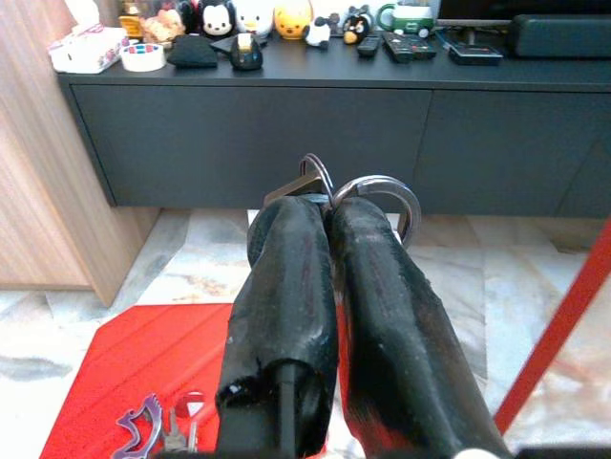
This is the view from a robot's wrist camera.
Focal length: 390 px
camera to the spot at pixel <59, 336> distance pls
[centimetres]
96.8 cm.
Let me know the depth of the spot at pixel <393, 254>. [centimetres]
6.7 cm.
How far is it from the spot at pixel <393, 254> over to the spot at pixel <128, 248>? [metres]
1.182 m.
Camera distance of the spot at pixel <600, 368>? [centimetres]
26.2 cm.
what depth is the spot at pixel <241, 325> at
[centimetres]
6.2 cm.
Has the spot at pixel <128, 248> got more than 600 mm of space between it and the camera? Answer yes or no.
Yes.
